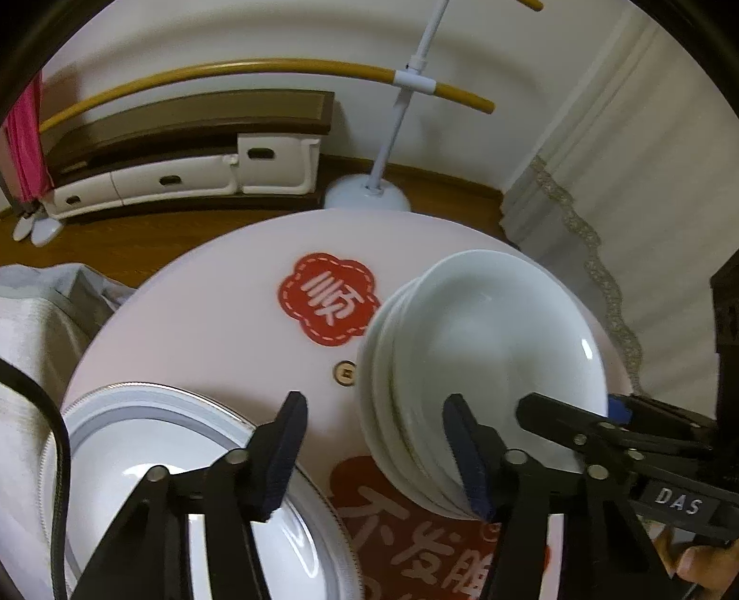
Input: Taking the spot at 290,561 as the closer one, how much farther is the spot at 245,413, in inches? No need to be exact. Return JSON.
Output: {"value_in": 2}
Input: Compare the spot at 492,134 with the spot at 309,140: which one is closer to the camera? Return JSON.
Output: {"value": "spot at 309,140"}
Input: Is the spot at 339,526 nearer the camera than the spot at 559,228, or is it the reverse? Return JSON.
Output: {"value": "spot at 339,526"}
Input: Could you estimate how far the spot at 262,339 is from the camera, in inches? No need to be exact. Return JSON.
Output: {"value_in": 7}
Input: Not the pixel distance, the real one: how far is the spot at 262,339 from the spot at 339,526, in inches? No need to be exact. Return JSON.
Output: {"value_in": 5}
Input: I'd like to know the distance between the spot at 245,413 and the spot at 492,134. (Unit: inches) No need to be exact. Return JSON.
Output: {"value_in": 60}
